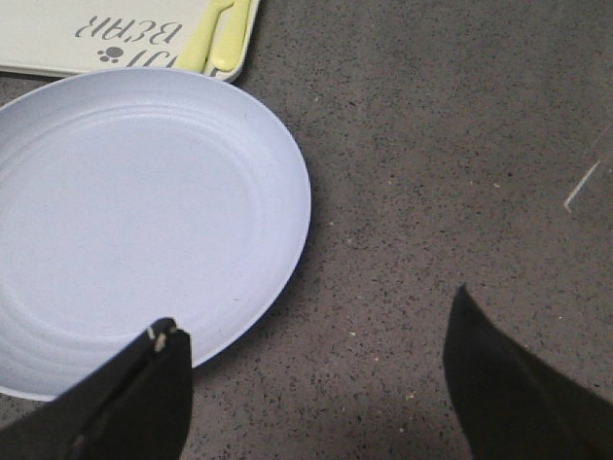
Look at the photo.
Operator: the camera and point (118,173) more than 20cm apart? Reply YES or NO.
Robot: YES
